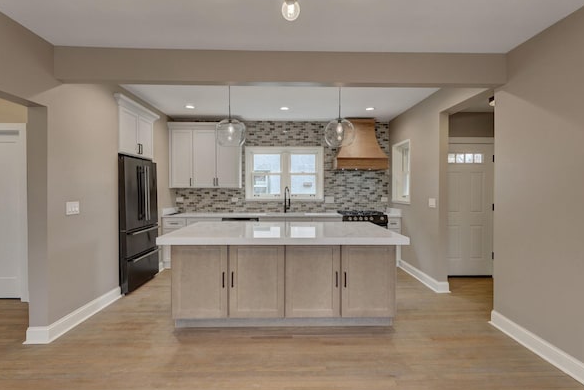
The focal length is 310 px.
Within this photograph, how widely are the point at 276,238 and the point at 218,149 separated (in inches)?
126

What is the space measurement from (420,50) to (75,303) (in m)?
4.25

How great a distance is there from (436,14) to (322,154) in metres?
3.73

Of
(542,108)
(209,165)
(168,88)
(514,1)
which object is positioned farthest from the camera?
(209,165)

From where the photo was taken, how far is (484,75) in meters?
2.97

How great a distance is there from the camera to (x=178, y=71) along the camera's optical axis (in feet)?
9.54

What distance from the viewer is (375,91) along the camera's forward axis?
411cm

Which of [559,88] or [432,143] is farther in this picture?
[432,143]

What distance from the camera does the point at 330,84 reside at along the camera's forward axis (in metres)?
3.02

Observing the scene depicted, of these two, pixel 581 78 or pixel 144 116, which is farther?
pixel 144 116

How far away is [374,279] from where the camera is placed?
3002 mm

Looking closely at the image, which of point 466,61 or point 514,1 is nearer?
point 514,1

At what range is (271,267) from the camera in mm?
2998

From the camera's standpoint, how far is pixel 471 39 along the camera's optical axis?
268cm

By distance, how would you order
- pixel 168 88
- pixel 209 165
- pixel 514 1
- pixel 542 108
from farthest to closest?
pixel 209 165
pixel 168 88
pixel 542 108
pixel 514 1

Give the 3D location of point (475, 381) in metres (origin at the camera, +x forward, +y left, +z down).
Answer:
(2.22, -1.33, 1.35)

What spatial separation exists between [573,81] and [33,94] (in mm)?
4332

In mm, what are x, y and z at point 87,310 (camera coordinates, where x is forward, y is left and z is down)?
(3305, 2188, 1236)

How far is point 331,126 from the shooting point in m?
3.42

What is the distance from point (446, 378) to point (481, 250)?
10.2ft

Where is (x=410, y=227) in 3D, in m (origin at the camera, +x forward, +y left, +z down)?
(5.04, -1.95, 0.53)

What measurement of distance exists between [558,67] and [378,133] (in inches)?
141

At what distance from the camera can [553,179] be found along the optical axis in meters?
2.43
